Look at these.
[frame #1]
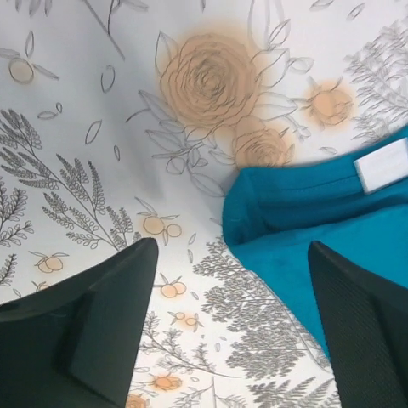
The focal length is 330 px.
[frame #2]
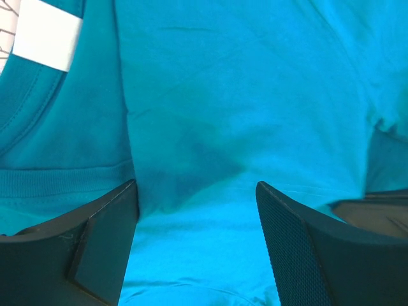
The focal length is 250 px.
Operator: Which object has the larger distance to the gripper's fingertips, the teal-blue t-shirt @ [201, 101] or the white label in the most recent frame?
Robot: The white label
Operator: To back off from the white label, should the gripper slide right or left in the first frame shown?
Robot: Left
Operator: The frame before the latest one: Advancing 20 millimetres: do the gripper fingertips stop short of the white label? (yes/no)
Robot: Yes
